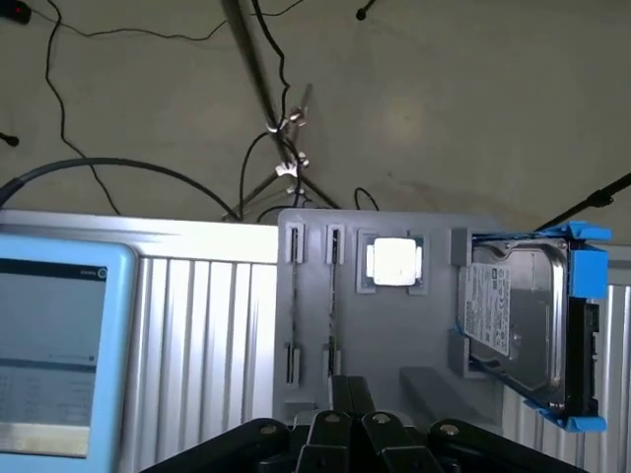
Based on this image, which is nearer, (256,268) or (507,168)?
(256,268)

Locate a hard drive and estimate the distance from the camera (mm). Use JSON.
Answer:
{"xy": [518, 319], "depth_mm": 252}

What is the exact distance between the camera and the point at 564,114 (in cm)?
123.9

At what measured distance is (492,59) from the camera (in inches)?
48.90

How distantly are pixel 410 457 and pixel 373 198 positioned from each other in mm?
1150

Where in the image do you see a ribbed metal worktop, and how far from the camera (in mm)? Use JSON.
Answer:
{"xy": [212, 326], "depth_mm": 365}

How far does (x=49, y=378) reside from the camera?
0.330m

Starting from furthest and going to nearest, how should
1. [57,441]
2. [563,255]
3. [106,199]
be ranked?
[106,199], [57,441], [563,255]

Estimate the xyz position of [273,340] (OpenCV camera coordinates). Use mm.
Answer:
(-39, 94, 366)

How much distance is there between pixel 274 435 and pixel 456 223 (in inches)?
12.04

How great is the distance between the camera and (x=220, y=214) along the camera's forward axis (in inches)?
47.70

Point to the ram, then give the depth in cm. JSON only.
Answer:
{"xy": [334, 306], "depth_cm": 35.7}

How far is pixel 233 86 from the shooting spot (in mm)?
1231

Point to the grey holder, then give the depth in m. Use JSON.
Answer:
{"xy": [394, 336], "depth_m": 0.359}

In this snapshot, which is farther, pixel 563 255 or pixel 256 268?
pixel 256 268

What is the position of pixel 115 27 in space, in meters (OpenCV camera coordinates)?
(-0.640, -0.689, 1.234)

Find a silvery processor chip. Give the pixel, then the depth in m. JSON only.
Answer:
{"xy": [394, 260], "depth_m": 0.347}

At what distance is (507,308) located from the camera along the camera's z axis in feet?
0.873

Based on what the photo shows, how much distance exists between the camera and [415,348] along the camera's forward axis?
0.359 meters

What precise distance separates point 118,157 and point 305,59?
666mm

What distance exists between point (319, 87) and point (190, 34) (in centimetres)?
45.1

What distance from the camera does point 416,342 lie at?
0.359 meters
